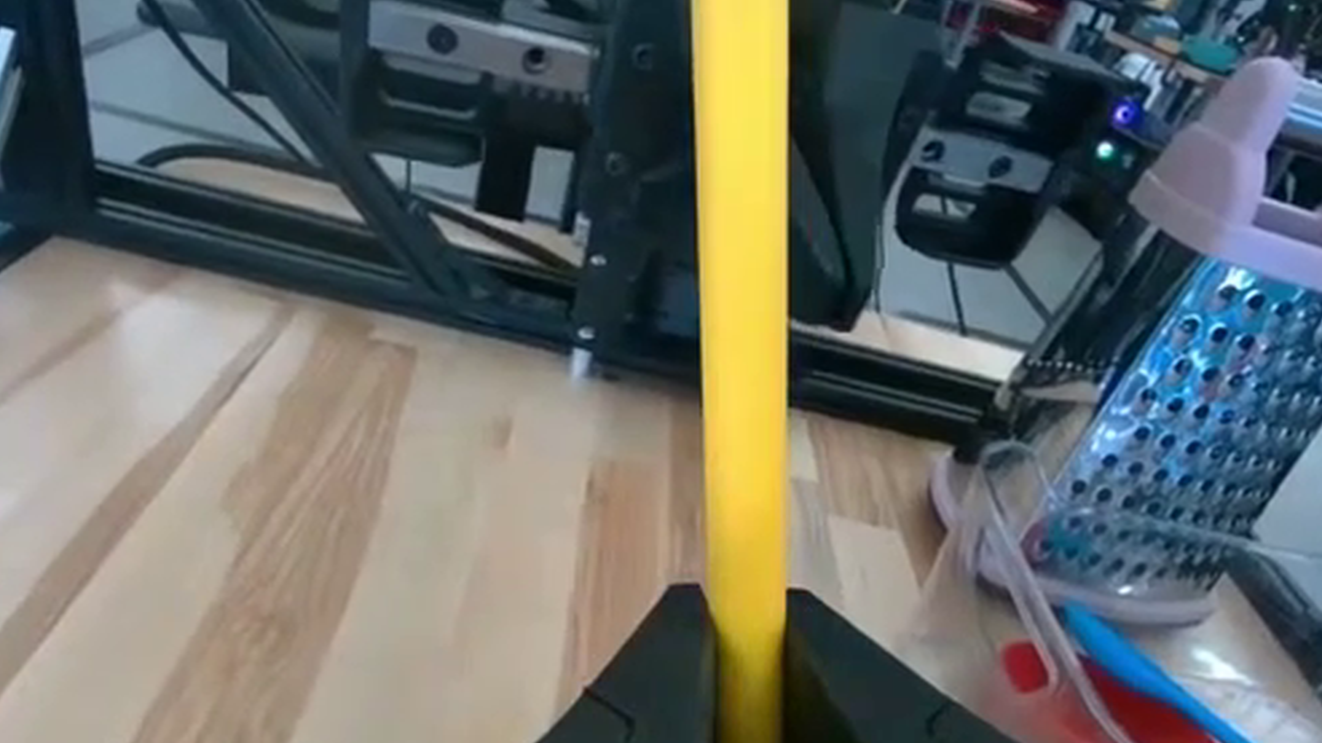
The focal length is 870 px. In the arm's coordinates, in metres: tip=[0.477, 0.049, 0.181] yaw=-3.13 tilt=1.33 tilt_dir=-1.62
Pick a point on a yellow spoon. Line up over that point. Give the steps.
Yellow spoon: at (736, 309)
Going straight down, the gripper lands: below the image
Error right in the image ~ -0.013 m
Error up in the image ~ 0.000 m
Image right, in the arm's axes = (cos(yaw), sin(yaw)) = (cos(-3.13), sin(-3.13)) = (-1.000, -0.012)
Image up, in the arm's axes = (-sin(yaw), cos(yaw)) = (0.012, -1.000)
Move = error right * image right + error up * image up = -0.013 * (-1.000, -0.012) + 0.000 * (0.012, -1.000) = (0.013, 0.000) m
Target = tip + move = (0.477, 0.049) + (0.013, 0.000) = (0.490, 0.049) m
Distance to move = sqrt(0.013**2 + 0.000**2) = 0.013 m
Lined up to begin with (within 0.02 m)? 0.013 < 0.02, so yes
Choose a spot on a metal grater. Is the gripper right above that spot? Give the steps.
Metal grater: at (1208, 430)
Going straight down, the gripper lands: below the image
Error right in the image ~ 0.268 m
Error up in the image ~ 0.260 m
Image right, in the arm's axes = (cos(yaw), sin(yaw)) = (cos(-3.13), sin(-3.13)) = (-1.000, -0.012)
Image up, in the arm's axes = (-sin(yaw), cos(yaw)) = (0.012, -1.000)
Move = error right * image right + error up * image up = 0.268 * (-1.000, -0.012) + 0.260 * (0.012, -1.000) = (-0.265, -0.263) m
Target = tip + move = (0.477, 0.049) + (-0.265, -0.263) = (0.212, -0.214) m
Distance to move = sqrt((-0.265)**2 + (-0.263)**2) = 0.373 m
Lined up (within 0.02 m)? 0.373 >= 0.02, so no
